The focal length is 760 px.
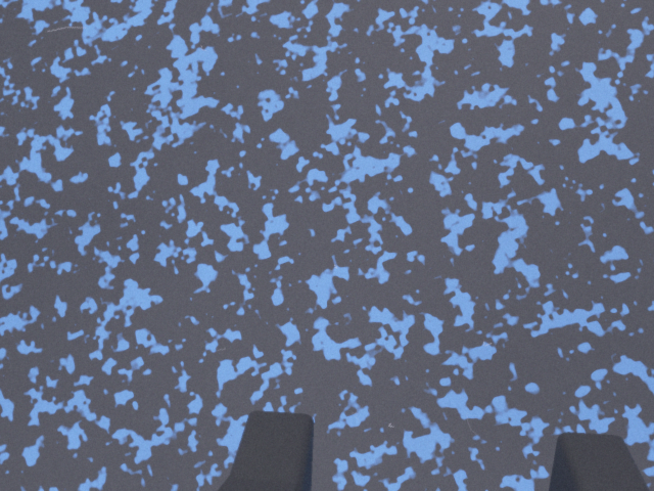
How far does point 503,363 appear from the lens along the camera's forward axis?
0.198 meters

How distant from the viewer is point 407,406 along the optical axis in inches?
7.93

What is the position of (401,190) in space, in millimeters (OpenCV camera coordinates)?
(21, -15, 210)

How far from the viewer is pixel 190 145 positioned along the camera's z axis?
22.4cm

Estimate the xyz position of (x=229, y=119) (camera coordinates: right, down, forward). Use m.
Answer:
(-0.029, -0.037, 0.223)

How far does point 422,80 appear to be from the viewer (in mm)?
213

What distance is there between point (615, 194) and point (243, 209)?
4.03 inches

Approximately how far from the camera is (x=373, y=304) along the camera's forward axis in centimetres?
20.7

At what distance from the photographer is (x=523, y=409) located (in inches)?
7.68

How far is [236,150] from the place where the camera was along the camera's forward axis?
22.1cm

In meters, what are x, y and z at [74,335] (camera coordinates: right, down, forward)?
(-0.074, 0.026, 0.224)

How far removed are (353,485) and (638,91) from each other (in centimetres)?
13.0

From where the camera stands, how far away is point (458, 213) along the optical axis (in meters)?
0.206

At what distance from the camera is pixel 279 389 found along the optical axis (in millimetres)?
209

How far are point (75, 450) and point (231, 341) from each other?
0.055 metres
